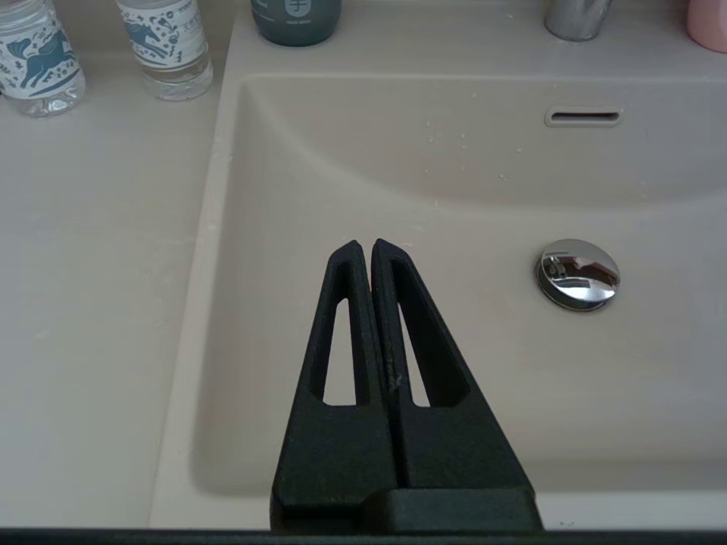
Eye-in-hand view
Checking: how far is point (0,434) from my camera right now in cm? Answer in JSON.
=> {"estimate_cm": 27.1}
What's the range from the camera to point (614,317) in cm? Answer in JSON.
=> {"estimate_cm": 42.6}
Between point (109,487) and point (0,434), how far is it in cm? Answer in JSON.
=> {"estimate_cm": 7.9}
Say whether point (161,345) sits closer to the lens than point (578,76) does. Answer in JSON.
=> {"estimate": true}
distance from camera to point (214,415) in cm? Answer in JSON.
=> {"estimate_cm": 23.9}
